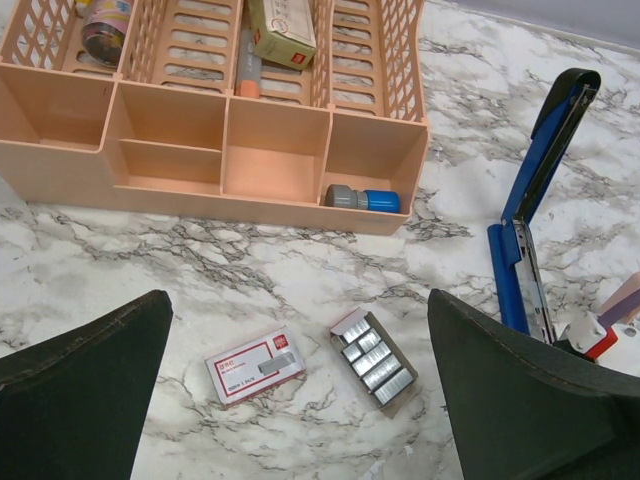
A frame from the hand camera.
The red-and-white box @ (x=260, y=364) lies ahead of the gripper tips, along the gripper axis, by 6.1 cm.
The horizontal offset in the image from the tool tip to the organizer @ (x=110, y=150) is 14.0 cm left.
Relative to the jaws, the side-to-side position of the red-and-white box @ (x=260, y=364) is 3.7 cm left.
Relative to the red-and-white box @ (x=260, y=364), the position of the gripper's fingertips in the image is higher.
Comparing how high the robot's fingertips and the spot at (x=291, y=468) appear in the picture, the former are higher.
